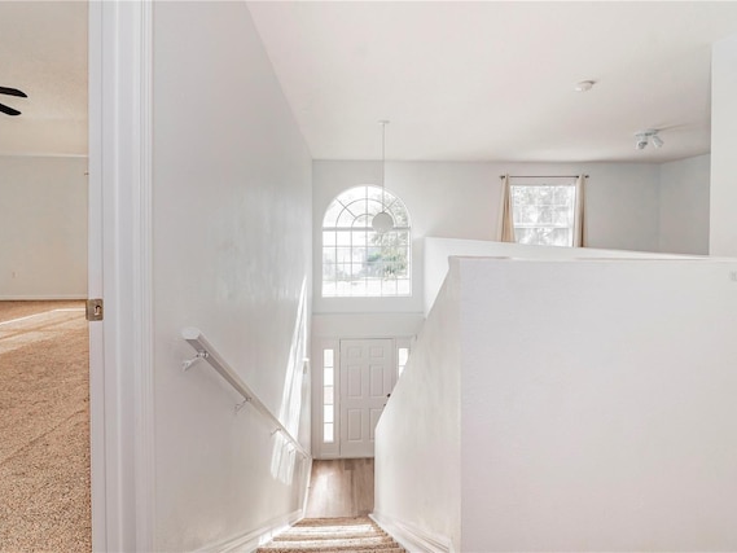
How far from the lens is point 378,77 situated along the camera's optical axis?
349 centimetres

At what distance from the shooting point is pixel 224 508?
1.97m

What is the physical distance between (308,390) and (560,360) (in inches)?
205

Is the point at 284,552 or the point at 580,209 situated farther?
the point at 580,209

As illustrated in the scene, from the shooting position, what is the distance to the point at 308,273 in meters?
6.21

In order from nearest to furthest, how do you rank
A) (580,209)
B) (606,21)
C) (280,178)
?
(606,21), (280,178), (580,209)

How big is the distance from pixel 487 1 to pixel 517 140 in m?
3.57

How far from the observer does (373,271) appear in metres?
7.22

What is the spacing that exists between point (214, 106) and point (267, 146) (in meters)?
1.11

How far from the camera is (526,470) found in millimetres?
1403

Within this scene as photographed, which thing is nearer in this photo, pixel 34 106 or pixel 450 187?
pixel 34 106

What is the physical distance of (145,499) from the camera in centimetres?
128

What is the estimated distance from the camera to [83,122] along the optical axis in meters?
4.91

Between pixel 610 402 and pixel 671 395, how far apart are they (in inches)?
8.2

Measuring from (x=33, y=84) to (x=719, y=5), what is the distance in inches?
198

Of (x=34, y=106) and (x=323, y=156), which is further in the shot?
(x=323, y=156)

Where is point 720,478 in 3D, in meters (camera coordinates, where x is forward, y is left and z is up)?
(1.48, -1.18, -0.68)

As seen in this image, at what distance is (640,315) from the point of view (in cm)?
140

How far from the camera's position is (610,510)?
1444 mm

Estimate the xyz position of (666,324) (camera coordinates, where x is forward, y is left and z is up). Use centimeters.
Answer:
(142, -96, -15)

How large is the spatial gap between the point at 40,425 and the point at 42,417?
0.12 metres

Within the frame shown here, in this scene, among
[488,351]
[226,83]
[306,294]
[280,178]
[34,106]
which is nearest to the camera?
[488,351]

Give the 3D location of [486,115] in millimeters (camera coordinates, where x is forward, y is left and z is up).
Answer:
(4603, -1240, 1692)
